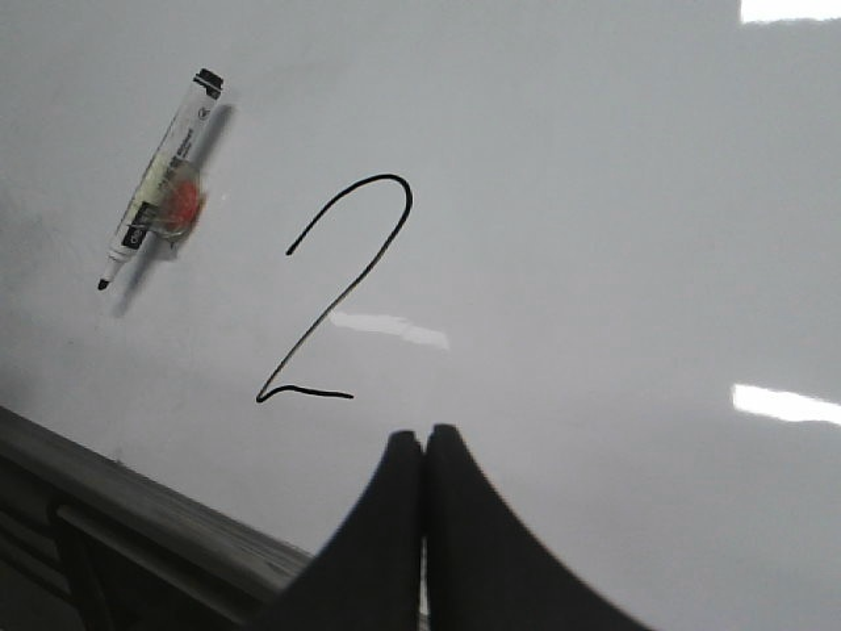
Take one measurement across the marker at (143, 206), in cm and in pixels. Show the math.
True size ≈ 14.1 cm
Edges: (101, 289), (213, 73)
Size in the image = √((213 − 101)² + (289 − 73)²) = 243 px
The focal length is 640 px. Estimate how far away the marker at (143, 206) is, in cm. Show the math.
Depth = focal length × true size / size in the image = 640 × 14.1 / 243 = 37.1 cm
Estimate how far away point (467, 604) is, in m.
0.065
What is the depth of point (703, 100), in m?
0.256
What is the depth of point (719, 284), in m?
0.239
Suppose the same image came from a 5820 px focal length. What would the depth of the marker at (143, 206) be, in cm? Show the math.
Depth = focal length × true size / size in the image = 5820 × 14.1 / 243 = 337.7 cm
